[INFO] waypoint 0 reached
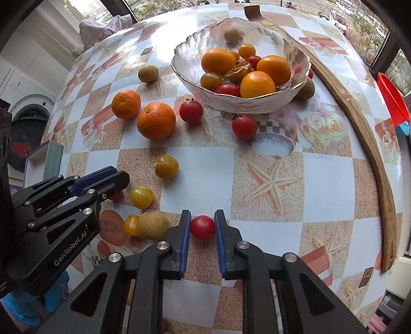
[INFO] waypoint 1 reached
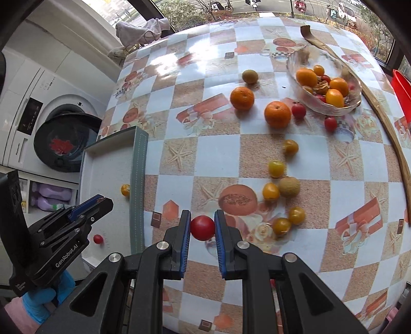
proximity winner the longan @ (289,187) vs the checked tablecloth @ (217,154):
the longan
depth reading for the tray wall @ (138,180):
248 mm
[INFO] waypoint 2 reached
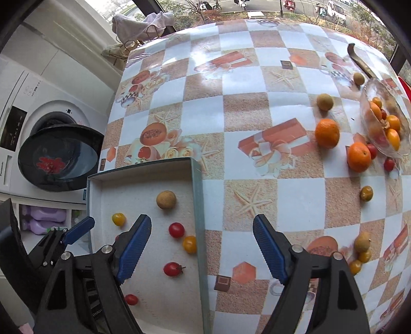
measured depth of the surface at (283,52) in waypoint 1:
228 mm
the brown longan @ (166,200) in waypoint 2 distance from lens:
186 mm
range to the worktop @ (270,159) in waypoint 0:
132 mm
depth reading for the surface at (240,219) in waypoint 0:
126 mm
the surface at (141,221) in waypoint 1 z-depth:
240 mm
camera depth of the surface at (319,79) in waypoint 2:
181 mm
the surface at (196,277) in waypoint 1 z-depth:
193 mm
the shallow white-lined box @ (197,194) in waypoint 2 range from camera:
175 mm
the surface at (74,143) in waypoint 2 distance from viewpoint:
706 mm
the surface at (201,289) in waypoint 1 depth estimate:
185 mm
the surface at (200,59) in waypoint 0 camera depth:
152 mm
